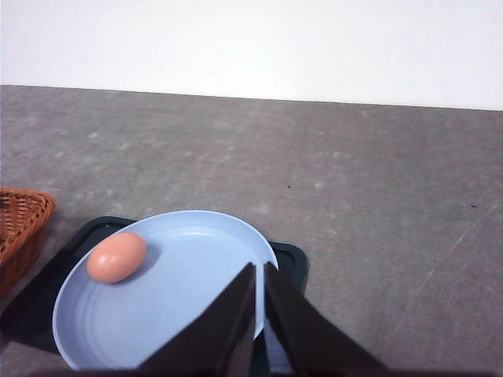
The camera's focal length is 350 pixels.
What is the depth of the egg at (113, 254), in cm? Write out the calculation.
True size ~ 4.3 cm
Opposite edges: (105, 239), (126, 276)
Size in pixels = sqrt((126 - 105)**2 + (276 - 239)**2) = 43 px
Distance from the camera = focal length * true size / size in pixels = 350 * 4.3 / 43 = 35.0 cm
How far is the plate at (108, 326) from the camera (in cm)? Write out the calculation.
True size ~ 19.9 cm
Opposite edges: (52, 315), (275, 258)
Size in pixels = sqrt((275 - 52)**2 + (315 - 258)**2) = 230 px
Distance from the camera = focal length * true size / size in pixels = 350 * 19.9 / 230 = 30.3 cm
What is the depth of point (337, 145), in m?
0.57
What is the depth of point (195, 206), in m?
0.46
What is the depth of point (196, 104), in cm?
72.6
